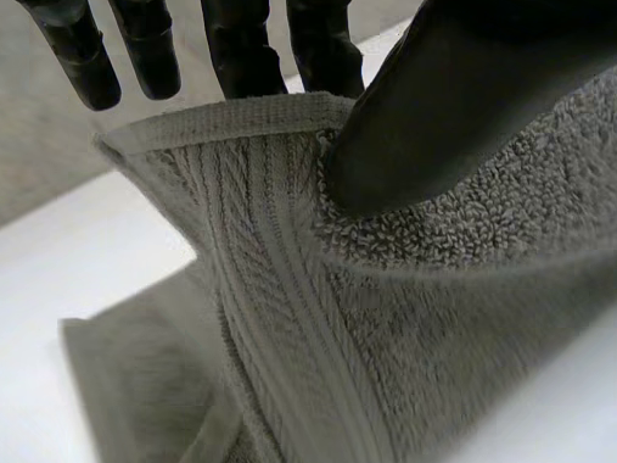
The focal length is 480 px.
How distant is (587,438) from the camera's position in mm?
217

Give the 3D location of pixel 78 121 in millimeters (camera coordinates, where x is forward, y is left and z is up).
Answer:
(649, 316, 151)

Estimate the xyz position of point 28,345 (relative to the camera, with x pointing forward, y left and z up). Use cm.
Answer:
(36.6, 21.8, -8.9)

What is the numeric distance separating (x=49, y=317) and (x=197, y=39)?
0.48m

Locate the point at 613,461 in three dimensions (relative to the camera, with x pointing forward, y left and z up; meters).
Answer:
(0.208, -0.133, -0.100)

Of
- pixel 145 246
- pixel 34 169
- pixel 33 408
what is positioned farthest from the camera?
pixel 34 169

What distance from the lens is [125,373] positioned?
1.009 feet

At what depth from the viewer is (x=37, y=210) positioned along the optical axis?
64.7 centimetres

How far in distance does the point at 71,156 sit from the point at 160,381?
0.48 metres

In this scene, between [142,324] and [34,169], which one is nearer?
[142,324]

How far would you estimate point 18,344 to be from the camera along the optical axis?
372 mm

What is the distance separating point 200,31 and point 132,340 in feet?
1.75

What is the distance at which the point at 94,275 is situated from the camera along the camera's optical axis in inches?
16.78

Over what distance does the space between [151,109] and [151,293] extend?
412mm

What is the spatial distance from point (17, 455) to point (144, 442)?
0.279ft

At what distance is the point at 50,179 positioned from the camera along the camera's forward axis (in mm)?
650

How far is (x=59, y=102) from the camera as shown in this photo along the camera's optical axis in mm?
629

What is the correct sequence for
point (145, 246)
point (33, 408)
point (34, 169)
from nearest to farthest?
point (33, 408), point (145, 246), point (34, 169)

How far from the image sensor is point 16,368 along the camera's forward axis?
13.64 inches

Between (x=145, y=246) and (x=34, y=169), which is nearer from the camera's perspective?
(x=145, y=246)

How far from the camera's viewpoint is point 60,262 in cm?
47.2

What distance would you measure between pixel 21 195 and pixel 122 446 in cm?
49.6
